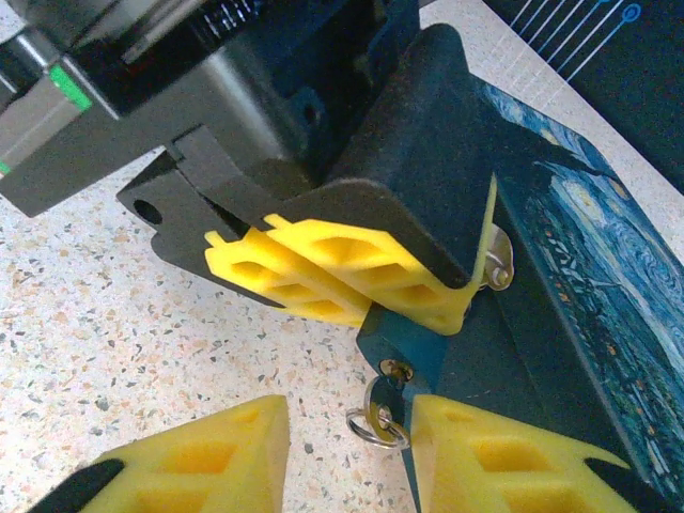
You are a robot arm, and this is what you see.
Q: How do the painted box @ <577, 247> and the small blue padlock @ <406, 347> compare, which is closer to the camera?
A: small blue padlock
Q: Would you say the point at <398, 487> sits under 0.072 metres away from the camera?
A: no
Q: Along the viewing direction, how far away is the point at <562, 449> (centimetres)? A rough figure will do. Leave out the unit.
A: 7
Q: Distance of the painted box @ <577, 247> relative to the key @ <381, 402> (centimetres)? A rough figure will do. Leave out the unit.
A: 9
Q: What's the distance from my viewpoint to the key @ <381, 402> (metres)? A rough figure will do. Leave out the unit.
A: 0.09
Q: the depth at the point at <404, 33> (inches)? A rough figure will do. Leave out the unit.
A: 3
